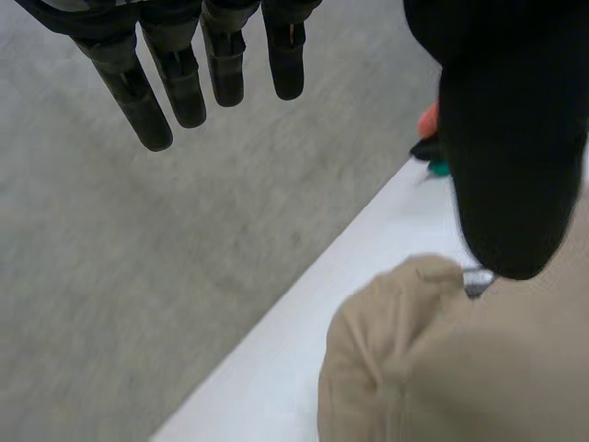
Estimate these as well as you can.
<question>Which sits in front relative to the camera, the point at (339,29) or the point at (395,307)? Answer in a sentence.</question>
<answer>Comparing the point at (339,29) and the point at (395,307), the smaller distance from the camera belongs to the point at (395,307).</answer>
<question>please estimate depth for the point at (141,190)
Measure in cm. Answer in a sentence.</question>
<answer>The estimated depth of the point at (141,190) from the camera is 68.8 centimeters.</answer>
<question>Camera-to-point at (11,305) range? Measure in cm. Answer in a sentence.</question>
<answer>The point at (11,305) appears at a camera distance of 57.8 centimeters.</answer>
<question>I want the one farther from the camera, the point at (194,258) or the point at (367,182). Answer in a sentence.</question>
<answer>Between the point at (194,258) and the point at (367,182), the object deeper in the scene is the point at (367,182).</answer>
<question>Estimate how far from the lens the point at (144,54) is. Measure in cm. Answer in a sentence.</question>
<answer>The point at (144,54) lies at roughly 71.9 centimeters from the camera.</answer>
